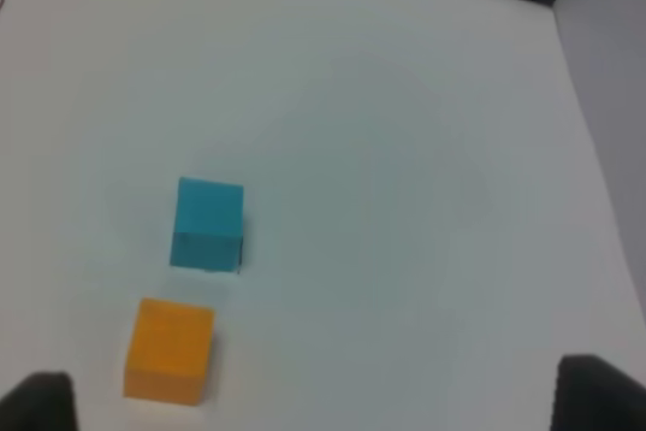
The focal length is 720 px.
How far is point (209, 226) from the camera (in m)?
0.42
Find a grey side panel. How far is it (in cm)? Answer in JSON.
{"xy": [618, 69], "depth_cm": 56.8}
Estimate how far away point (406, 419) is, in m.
0.41
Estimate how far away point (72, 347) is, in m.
0.41
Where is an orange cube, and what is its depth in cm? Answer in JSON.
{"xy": [170, 349], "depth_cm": 37.4}
